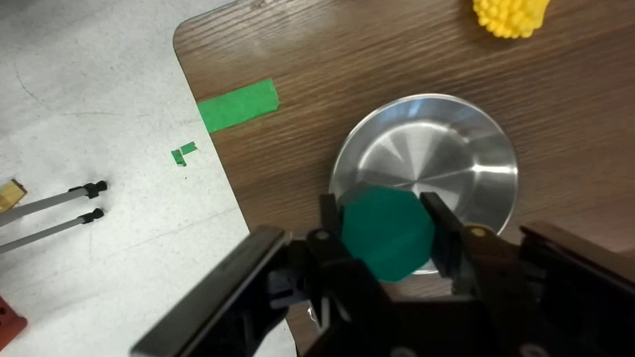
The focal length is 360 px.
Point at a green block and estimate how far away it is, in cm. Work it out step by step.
Location: (388, 234)
Edges: (386, 281), (388, 187)
Apparent size = sqrt((388 - 386)^2 + (281 - 187)^2) = 94 px
Physical size ≈ 4.1 cm
Depth = focal length * physical size / apparent size = 360 * 4.1 / 94 = 15.7 cm
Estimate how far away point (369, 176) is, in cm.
28.5
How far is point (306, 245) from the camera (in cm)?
12.3
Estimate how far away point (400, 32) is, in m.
0.264
